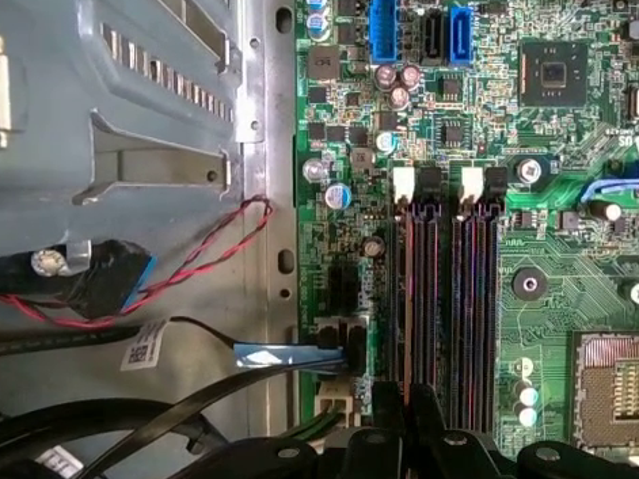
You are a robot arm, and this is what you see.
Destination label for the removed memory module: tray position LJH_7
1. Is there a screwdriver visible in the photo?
No, there is not.
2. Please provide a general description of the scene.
The photo shows the inside of a computer chassis, with a green circuit board on the right and bare grey metal on the left. Several cables, including a twisted red and black pair, run across the metal area. The dark jaws of a gripper are visible at the bottom edge.
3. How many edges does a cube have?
Twelve edges.
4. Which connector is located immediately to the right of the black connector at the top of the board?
A blue connector is immediately to the right of the black one.
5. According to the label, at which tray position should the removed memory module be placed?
The removed memory module should be placed at tray position LJH_7.
6. Which sits in front relative to the camera, the point at <95, 79> or the spot at <121, 472>?
the point at <95, 79>
